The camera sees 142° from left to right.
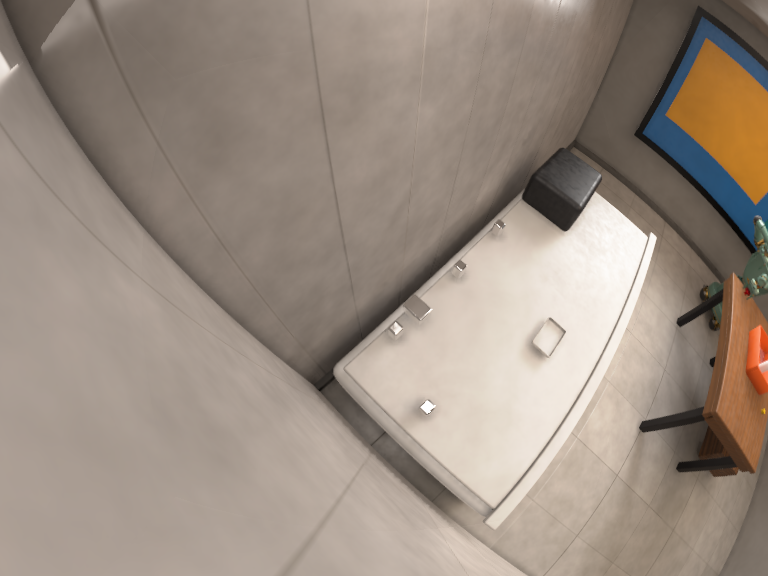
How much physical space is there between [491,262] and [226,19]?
1534 mm

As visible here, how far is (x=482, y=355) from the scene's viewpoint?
1.340 m

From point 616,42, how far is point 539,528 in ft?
13.331

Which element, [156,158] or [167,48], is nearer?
[167,48]

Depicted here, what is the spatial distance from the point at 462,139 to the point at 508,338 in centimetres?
91.3

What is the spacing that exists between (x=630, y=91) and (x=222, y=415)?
384.5cm

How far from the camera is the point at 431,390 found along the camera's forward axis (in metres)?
1.270

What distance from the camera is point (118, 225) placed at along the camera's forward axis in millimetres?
277

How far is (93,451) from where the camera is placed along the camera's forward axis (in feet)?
0.226

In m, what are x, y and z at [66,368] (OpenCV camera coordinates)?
(-0.142, 0.036, 0.082)

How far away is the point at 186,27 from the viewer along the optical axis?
0.244 m

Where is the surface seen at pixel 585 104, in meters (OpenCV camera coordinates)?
(2.002, -1.823, 2.229)

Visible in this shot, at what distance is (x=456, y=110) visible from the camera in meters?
0.866

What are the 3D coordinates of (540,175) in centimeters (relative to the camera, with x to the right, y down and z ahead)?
(92.9, -66.8, 159.0)

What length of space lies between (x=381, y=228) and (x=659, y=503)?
9.229ft

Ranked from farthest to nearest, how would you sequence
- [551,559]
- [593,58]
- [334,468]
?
1. [593,58]
2. [551,559]
3. [334,468]

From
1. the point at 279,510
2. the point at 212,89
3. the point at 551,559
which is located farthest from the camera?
the point at 551,559

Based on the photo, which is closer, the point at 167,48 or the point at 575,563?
the point at 167,48

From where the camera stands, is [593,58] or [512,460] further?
[593,58]

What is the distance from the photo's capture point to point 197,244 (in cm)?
52.7

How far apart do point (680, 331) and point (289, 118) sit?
129.97 inches

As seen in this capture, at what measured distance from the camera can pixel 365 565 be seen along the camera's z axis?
18.7 cm

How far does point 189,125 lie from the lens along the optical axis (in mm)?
360
